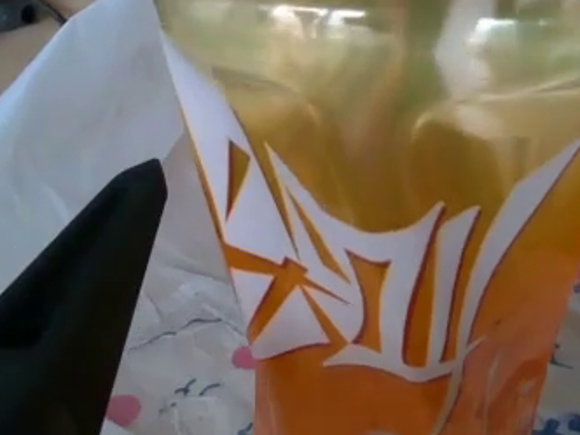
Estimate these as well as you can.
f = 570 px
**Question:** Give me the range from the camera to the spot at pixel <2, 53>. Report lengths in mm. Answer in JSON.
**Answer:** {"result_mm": 510}

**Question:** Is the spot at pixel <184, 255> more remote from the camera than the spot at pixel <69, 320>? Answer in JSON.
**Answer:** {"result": true}

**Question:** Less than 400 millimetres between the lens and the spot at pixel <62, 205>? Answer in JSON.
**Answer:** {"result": true}

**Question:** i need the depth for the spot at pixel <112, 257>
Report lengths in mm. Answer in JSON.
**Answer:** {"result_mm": 98}

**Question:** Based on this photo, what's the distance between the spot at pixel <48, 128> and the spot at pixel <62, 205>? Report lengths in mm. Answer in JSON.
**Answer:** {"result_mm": 28}

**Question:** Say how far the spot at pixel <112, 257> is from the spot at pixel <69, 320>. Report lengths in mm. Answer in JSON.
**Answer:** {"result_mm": 15}

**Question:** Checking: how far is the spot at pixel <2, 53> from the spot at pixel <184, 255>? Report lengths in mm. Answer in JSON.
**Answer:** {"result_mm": 349}

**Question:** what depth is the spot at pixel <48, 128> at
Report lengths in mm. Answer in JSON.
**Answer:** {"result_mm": 197}

